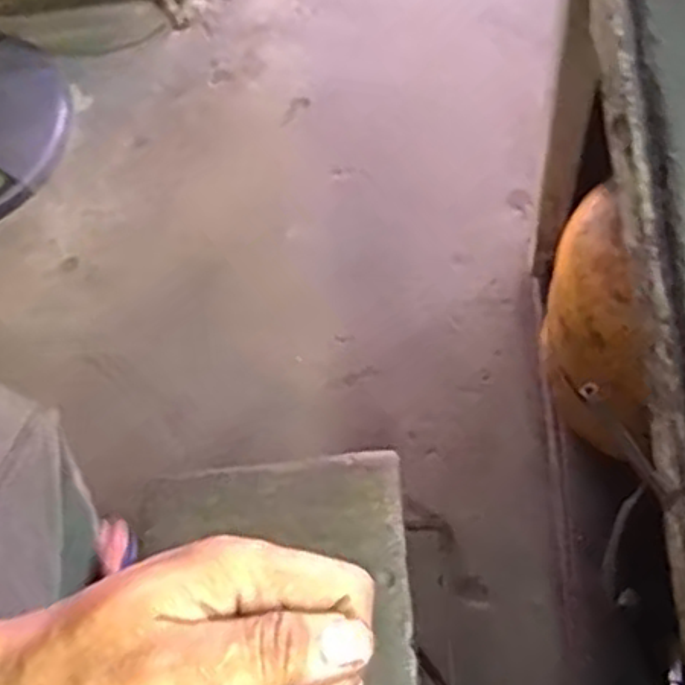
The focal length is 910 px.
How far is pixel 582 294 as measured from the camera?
92.4 cm

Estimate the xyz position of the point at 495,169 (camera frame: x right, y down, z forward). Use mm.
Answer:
(261, -291, 1514)

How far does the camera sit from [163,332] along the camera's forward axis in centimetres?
156.7

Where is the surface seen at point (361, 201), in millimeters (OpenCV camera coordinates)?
(39, -239, 1562)

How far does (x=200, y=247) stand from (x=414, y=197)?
37.1 cm

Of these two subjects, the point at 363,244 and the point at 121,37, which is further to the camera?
the point at 121,37

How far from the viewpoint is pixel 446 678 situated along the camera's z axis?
128.2cm

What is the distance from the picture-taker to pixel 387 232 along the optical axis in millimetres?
1538

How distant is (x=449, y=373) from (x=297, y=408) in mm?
249

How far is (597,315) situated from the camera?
0.908 meters

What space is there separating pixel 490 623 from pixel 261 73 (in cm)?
105.3

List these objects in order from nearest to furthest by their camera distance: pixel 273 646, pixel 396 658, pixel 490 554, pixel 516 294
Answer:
pixel 273 646, pixel 396 658, pixel 490 554, pixel 516 294

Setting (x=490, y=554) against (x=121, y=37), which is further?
(x=121, y=37)

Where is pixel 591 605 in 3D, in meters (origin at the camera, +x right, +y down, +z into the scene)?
(0.345, 0.362, 1.223)

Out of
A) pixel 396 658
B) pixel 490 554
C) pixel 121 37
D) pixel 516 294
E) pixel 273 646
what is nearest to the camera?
pixel 273 646

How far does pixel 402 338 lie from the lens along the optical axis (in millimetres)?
1480

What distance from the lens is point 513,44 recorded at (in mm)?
1599

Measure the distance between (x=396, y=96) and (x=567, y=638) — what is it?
954 millimetres

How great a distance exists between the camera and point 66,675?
0.290 metres

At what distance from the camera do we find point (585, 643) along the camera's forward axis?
121.5cm

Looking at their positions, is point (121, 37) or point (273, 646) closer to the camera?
point (273, 646)

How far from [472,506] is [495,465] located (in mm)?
71

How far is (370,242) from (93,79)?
24.40 inches
